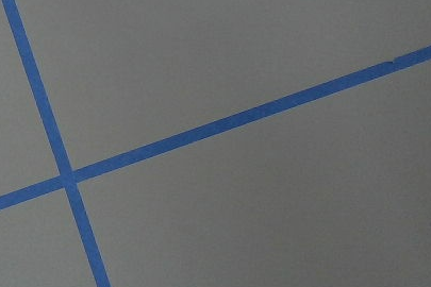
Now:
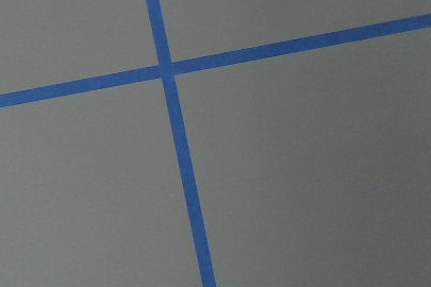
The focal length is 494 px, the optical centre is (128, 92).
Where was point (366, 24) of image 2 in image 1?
[253, 106]
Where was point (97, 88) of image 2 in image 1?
[3, 207]
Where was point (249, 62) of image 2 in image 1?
[146, 159]
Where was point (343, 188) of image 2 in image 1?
[255, 271]
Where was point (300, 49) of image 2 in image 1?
[193, 140]
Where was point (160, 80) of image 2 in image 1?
[63, 190]
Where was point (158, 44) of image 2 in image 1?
[56, 155]
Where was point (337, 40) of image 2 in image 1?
[228, 126]
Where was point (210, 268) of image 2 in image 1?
out of view
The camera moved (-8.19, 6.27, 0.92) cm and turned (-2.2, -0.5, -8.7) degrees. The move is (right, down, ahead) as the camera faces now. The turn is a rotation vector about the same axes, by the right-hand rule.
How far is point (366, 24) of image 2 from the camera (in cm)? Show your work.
Match in image 1: (253, 106)
Lens distortion: small
With the camera's turn undone = (253, 106) rotated by (2.2, 0.5, 8.7) degrees = (255, 106)
Parallax in x = 255 - 366 = -111 px
Pixels from centre = 255 - 128 = 127 px
Depth = (focal length * move right - pixels from centre * move ahead) / parallax = (494 * (-8.19) - 127 * 0.92) / (-111) = (-4045.86 - 116.84) / (-111) = -4162.7 / (-111) = 37.5 cm
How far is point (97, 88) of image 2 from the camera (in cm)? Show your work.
Match in image 1: (3, 207)
Lens distortion: small
With the camera's turn undone = (3, 207) rotated by (2.2, 0.5, 8.7) degrees = (-6, 167)
Parallax in x = -6 - 97 = -103 px
Pixels from centre = -6 - 128 = -134 px
Depth = (focal length * move right - pixels from centre * move ahead) / parallax = (494 * (-8.19) - (-134) * 0.92) / (-103) = (-4045.86 - (-123.28)) / (-103) = -3922.58 / (-103) = 38.1 cm
